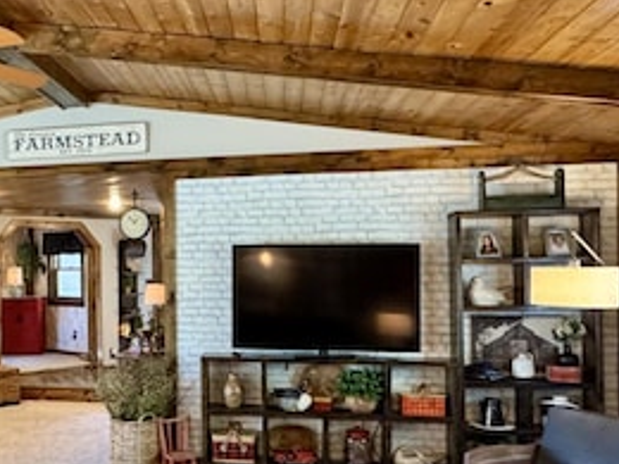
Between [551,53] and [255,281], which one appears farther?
[255,281]

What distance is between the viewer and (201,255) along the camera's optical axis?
6.11m

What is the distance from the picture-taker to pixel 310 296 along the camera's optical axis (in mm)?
5913

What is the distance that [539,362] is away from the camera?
5948 millimetres

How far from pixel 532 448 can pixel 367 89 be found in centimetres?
240

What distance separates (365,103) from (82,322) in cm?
785

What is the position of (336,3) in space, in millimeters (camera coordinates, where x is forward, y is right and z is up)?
(3539, 88, 1025)

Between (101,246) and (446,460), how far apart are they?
6617 millimetres

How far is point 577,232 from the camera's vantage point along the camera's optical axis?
19.5ft

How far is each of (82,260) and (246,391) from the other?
6656 millimetres

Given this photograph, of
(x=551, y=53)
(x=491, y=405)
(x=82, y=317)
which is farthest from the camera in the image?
(x=82, y=317)

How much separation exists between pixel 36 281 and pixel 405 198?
850cm

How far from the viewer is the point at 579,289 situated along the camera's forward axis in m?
4.61

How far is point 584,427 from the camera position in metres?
4.55

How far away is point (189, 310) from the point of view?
607 cm

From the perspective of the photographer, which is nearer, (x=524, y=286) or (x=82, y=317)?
(x=524, y=286)

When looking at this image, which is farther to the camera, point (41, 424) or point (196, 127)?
point (41, 424)

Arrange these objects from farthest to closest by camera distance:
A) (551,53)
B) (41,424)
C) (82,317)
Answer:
(82,317)
(41,424)
(551,53)

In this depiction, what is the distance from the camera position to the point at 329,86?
205 inches

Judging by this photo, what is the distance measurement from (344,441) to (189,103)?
2.96 m

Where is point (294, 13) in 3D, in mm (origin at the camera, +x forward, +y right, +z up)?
(3726, -107, 1050)

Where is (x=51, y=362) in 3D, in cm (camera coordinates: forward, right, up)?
(1065, -393, -200)

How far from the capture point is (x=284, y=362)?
5.94 meters
